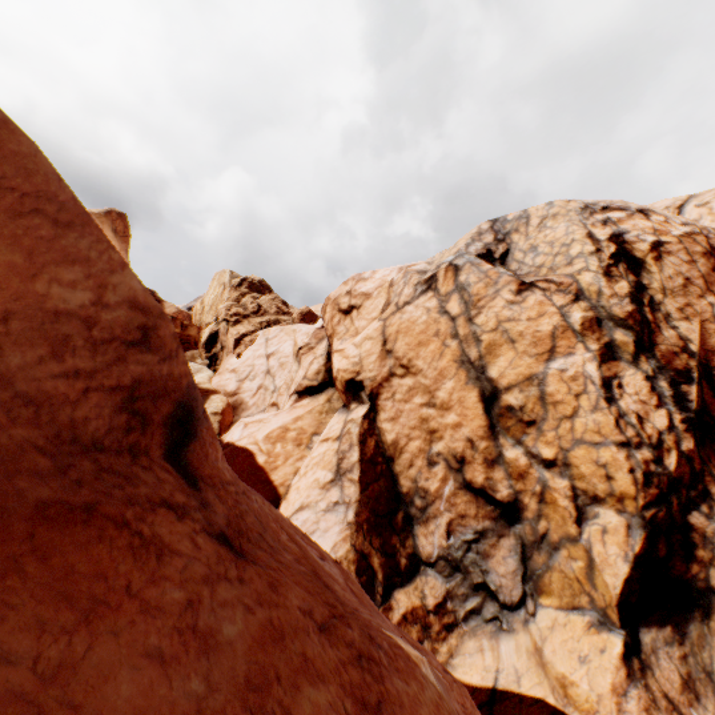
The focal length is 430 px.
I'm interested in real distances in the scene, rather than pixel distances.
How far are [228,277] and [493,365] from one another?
54635 mm

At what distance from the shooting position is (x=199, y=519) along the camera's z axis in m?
2.57

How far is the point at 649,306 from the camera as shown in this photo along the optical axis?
16.9m

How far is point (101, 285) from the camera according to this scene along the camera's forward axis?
2.15m

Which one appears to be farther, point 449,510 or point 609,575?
point 449,510

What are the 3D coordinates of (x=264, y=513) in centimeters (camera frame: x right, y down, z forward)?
(-73, 123, 349)

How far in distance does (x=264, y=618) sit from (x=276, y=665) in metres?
0.24

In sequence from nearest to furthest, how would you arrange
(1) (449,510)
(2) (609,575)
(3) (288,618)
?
(3) (288,618) → (2) (609,575) → (1) (449,510)

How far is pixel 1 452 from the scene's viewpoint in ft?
5.61

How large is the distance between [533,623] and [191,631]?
55.9 ft

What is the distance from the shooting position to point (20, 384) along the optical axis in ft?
6.17

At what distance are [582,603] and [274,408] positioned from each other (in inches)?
811

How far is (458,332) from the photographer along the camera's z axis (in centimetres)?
1881

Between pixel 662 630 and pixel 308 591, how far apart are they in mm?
16226

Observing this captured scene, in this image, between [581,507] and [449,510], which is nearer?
[581,507]

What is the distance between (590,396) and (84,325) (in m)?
16.5

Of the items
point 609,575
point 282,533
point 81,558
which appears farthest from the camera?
point 609,575

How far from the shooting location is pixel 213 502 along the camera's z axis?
2.82m

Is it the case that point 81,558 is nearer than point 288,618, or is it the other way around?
point 81,558

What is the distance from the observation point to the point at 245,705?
75.6 inches

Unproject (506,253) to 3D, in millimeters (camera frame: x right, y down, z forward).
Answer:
(7365, -5132, 20503)

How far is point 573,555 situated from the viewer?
1470 cm

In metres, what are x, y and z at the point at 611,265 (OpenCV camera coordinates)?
(10.61, -3.84, 17.25)
